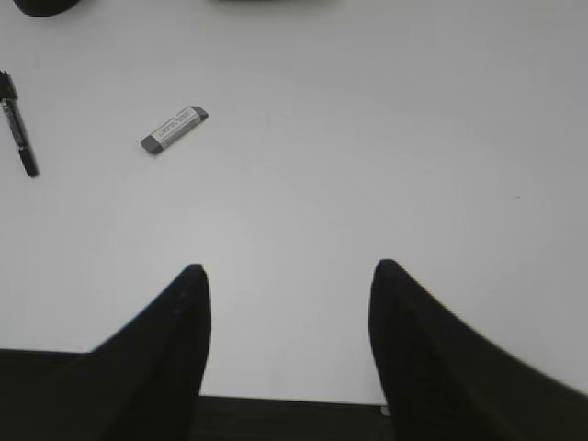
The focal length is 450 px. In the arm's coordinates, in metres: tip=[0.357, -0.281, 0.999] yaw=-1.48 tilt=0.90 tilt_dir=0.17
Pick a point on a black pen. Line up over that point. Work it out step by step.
Black pen: at (9, 96)
Where the gripper would land: (317, 378)
Error right in the picture: about -0.282 m
Error up in the picture: about 0.255 m
Picture right, in the arm's axes = (cos(yaw), sin(yaw)) = (cos(-1.48), sin(-1.48)) = (0.091, -0.996)
Picture up, in the arm's axes = (-sin(yaw), cos(yaw)) = (0.996, 0.091)
Move = error right * picture right + error up * picture up = -0.282 * (0.091, -0.996) + 0.255 * (0.996, 0.091) = (0.228, 0.304) m
New position = tip + move = (0.357, -0.281) + (0.228, 0.304) = (0.585, 0.023) m
Length of the move = sqrt(0.228^2 + 0.304^2) = 0.380 m
Already lined up (within 0.02 m)? 0.380 >= 0.02, so no
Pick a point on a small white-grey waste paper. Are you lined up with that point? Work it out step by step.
Small white-grey waste paper: at (193, 115)
Where the gripper would land: (317, 378)
Error right in the picture: about -0.102 m
Error up in the picture: about 0.221 m
Picture right, in the arm's axes = (cos(yaw), sin(yaw)) = (cos(-1.48), sin(-1.48)) = (0.091, -0.996)
Picture up, in the arm's axes = (-sin(yaw), cos(yaw)) = (0.996, 0.091)
Move = error right * picture right + error up * picture up = -0.102 * (0.091, -0.996) + 0.221 * (0.996, 0.091) = (0.211, 0.122) m
New position = tip + move = (0.357, -0.281) + (0.211, 0.122) = (0.568, -0.159) m
Length of the move = sqrt(0.211^2 + 0.122^2) = 0.244 m
Lined up (within 0.02 m)? 0.244 >= 0.02, so no
